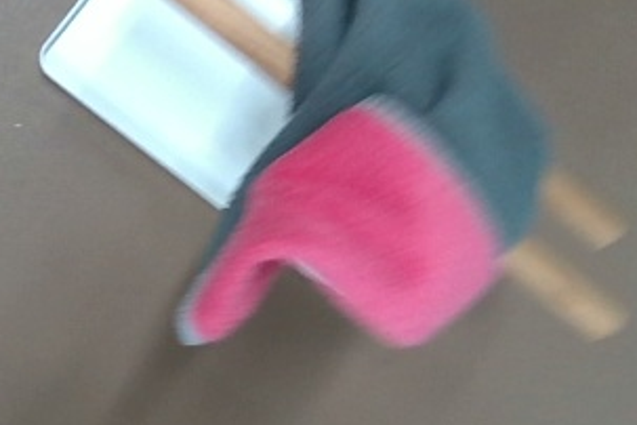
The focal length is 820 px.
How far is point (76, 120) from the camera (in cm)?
38.4
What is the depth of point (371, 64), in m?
0.263
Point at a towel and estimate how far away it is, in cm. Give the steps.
Location: (423, 64)
Endpoints: (279, 135), (527, 226)
Span in pixels = √((527 - 279)² + (226 - 135)²) = 264 px
True span ≈ 8.8 cm
Depth = focal length × true span / span in pixels = 820 × 8.8 / 264 = 27.3 cm
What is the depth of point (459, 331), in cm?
42.6
